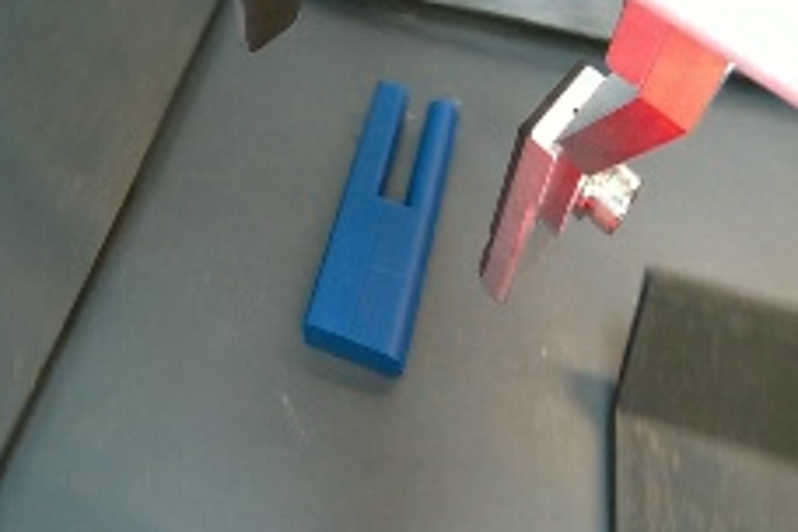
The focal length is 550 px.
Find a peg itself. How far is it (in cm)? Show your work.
Location: (376, 225)
Edges: (337, 214), (431, 241)
Size in pixels = √((431 − 337)² + (241 − 214)²) = 98 px
Actual size ≈ 3.9 cm
Depth = focal length × actual size ÷ size in pixels = 550 × 3.9 ÷ 98 = 21.9 cm
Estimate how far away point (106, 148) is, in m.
0.232
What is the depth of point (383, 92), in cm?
25.1
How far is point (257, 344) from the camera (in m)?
0.214
